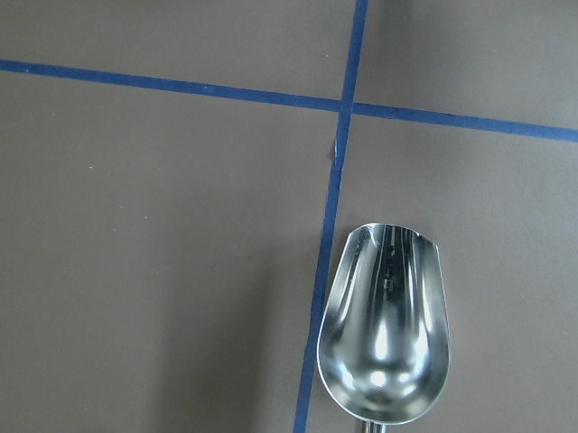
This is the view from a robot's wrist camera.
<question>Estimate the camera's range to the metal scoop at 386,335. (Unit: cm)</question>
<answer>33.1 cm.</answer>
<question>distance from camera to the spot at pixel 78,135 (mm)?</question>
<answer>371 mm.</answer>
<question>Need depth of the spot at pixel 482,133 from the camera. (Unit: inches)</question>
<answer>13.7 in.</answer>
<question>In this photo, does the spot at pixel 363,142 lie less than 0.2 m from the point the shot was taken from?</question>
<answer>No.</answer>
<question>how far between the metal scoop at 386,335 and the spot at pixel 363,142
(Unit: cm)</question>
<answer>16.0 cm.</answer>
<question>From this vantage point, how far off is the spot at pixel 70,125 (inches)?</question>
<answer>14.7 in.</answer>
